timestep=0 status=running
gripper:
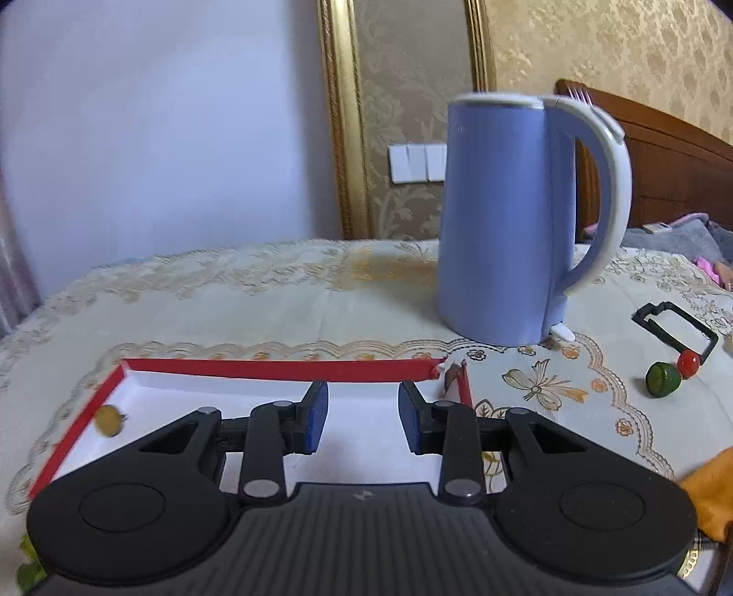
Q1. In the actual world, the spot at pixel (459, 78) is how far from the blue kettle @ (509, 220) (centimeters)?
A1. 62.6 cm.

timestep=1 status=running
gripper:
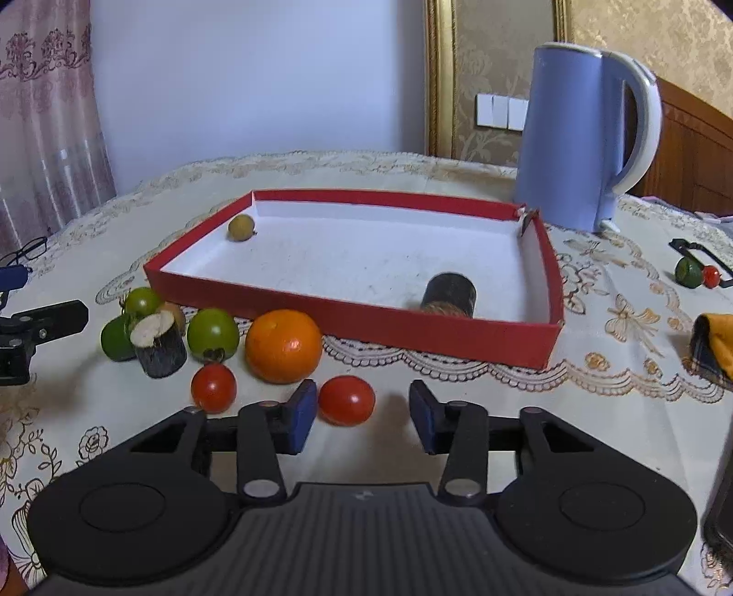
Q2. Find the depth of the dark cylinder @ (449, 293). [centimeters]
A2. 19.5 cm.

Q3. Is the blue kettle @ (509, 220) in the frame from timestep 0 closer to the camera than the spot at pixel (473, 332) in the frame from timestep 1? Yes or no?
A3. No.

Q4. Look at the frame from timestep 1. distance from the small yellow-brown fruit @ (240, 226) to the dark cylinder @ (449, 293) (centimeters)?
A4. 22.7 cm.

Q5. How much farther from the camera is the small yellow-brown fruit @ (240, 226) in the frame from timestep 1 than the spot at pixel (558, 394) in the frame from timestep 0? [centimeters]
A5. 7.7 cm.

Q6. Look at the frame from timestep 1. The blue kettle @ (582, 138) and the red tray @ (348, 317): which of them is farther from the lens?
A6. The blue kettle.

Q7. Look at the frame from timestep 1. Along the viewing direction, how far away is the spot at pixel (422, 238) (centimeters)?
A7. 32.1 cm.

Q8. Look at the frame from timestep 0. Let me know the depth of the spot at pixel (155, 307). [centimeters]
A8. 44.5 cm.

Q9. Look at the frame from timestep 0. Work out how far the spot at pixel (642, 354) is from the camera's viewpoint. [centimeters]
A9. 26.6 cm.

